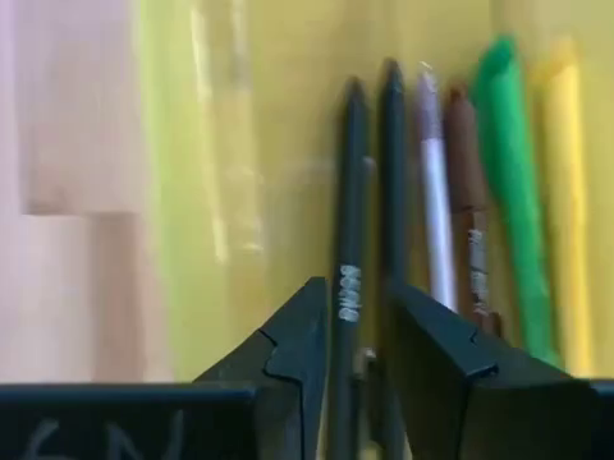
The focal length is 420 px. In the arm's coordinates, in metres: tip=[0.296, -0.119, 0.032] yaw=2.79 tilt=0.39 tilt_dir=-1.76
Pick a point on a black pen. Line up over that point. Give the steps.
Black pen: at (346, 281)
Spot straight below the gripper: (360, 286)
Gap right in the image: about -0.005 m
Gap up in the image: about 0.001 m
Image right, in the arm's axes = (cos(yaw), sin(yaw)) = (cos(2.79), sin(2.79)) = (-0.939, 0.344)
Image up, in the arm's axes = (-sin(yaw), cos(yaw)) = (-0.344, -0.939)
Move = gap right * image right + gap up * image up = -0.005 * (-0.939, 0.344) + 0.001 * (-0.344, -0.939) = (0.004, -0.003) m
Goal = tip + move = (0.296, -0.119) + (0.004, -0.003) = (0.300, -0.122) m
Length of the move = sqrt(0.004^2 + (-0.003)^2) = 0.005 m
Already lined up (within 0.02 m)? 0.005 < 0.02, so yes
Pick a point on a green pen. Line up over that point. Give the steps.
Green pen: at (508, 155)
Spot straight below the gripper: (360, 286)
Gap right in the image: about 0.049 m
Gap up in the image: about 0.044 m
Image right, in the arm's axes = (cos(yaw), sin(yaw)) = (cos(2.79), sin(2.79)) = (-0.939, 0.344)
Image up, in the arm's axes = (-sin(yaw), cos(yaw)) = (-0.344, -0.939)
Move = gap right * image right + gap up * image up = 0.049 * (-0.939, 0.344) + 0.044 * (-0.344, -0.939) = (-0.061, -0.024) m
Goal = tip + move = (0.296, -0.119) + (-0.061, -0.024) = (0.235, -0.143) m
Length of the move = sqrt((-0.061)^2 + (-0.024)^2) = 0.066 m
Already lined up (within 0.02 m)? 0.066 >= 0.02, so no
